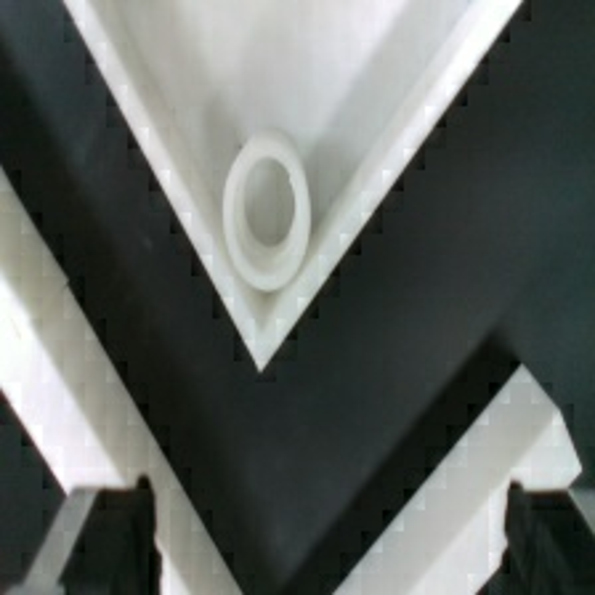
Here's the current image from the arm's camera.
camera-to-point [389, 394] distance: 19.1 centimetres
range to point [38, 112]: 16.8 centimetres
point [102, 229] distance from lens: 17.6 centimetres
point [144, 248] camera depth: 17.8 centimetres
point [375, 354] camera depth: 18.8 centimetres
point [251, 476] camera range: 19.7 centimetres
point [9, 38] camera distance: 16.3 centimetres
